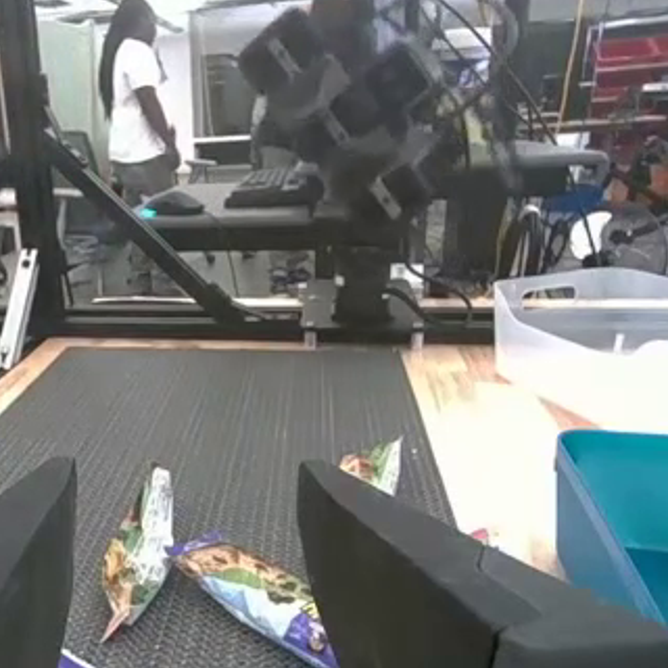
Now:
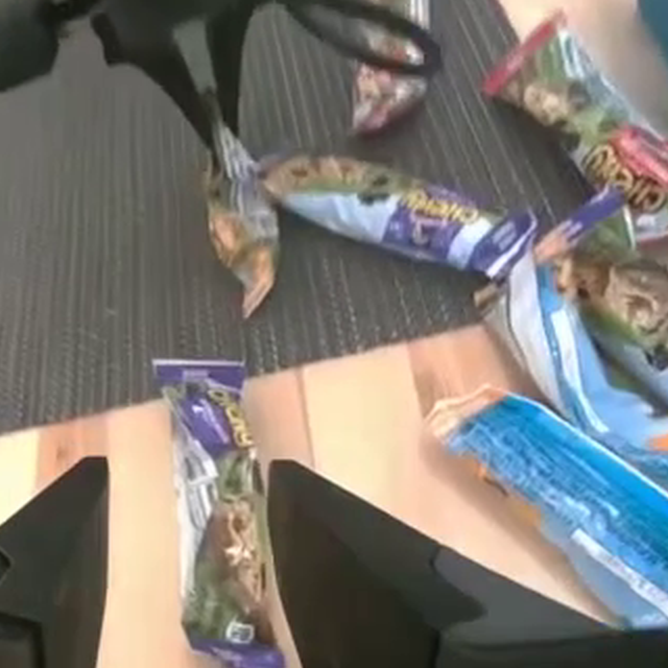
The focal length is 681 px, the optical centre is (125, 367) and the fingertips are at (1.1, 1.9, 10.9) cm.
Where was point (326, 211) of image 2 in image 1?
[236, 600]
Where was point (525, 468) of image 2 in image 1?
out of view
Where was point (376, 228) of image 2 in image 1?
[279, 626]
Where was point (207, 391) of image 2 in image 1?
out of view
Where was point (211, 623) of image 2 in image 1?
out of view
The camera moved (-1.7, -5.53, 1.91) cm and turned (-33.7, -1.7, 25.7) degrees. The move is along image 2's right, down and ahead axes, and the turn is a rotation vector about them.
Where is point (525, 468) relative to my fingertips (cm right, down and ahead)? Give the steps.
Same point in image 1: out of view, so can't triangulate
Depth: about 22.0 cm
Right of the camera = (x - centre x) * depth / focal length = (525 - 125) * 22.0 / 681 = 12.9 cm
Down from the camera = (y - centre y) * depth / focal length = (468 - 367) * 22.0 / 681 = 3.3 cm
From the fingertips = (right, down, depth) - fingertips = (12.9, 3.3, 22.0) - (1.1, 1.9, 10.9) = (11.8, 1.4, 11.1) cm
Would closing now pinch that exact spot? no
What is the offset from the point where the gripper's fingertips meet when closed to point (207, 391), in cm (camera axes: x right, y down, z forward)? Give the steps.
Same point in image 1: out of view, so can't triangulate
Depth: about 29.0 cm
Right of the camera = (x - centre x) * depth / focal length = (207 - 125) * 29.0 / 681 = 3.5 cm
Down from the camera = (y - centre y) * depth / focal length = (391 - 367) * 29.0 / 681 = 1.0 cm
From the fingertips = (right, down, depth) - fingertips = (3.5, 1.0, 29.0) - (1.1, 1.9, 10.9) = (2.4, -0.9, 18.1) cm
Would closing now pinch that exact spot? no
